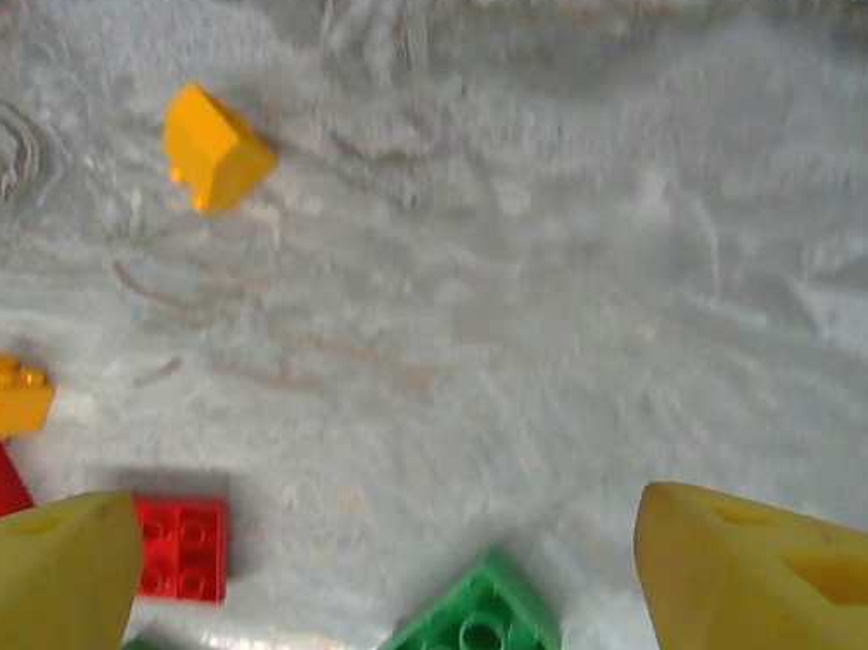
Supposing the image were spun a quarter turn four times, would the green brick at pixel (491, 619) lie to the right or left of the orange-yellow brick at pixel (218, 159)?
right
A hand sweeping in sideways from the left side of the frame would come level with which one first, the orange-yellow brick at pixel (218, 159) or the green brick at pixel (491, 619)?
the orange-yellow brick
Which of the green brick at pixel (491, 619) or the orange-yellow brick at pixel (218, 159) sits with a smaller gap to the image's upper border?
the orange-yellow brick
